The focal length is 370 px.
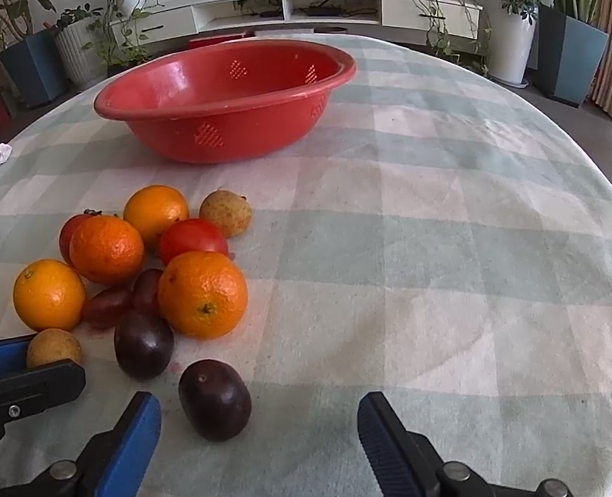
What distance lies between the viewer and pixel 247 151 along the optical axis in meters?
0.23

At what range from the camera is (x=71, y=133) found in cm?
33.4

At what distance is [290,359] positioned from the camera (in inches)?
5.86

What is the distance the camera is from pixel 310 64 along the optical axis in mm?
299

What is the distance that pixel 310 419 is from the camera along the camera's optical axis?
129 mm

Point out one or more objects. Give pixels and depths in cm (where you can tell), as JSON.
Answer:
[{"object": "dark purple fruit", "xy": [215, 398], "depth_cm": 11.3}, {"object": "red basket", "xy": [222, 100]}]

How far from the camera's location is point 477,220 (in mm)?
208

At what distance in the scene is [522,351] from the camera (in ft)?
0.48

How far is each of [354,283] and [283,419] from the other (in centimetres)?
7.5

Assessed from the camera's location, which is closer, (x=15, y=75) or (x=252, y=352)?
(x=252, y=352)

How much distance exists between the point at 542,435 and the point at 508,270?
3.56 inches

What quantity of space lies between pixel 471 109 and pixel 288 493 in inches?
14.23

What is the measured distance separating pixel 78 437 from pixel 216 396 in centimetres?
7.1

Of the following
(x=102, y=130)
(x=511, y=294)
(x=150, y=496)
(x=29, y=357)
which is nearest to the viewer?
(x=150, y=496)

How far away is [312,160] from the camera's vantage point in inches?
10.01

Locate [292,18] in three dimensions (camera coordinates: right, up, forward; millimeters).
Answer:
(-27, 1274, 1754)

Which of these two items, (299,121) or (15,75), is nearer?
(299,121)

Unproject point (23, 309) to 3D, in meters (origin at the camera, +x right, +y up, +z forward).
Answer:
(-0.132, -0.024, 0.135)
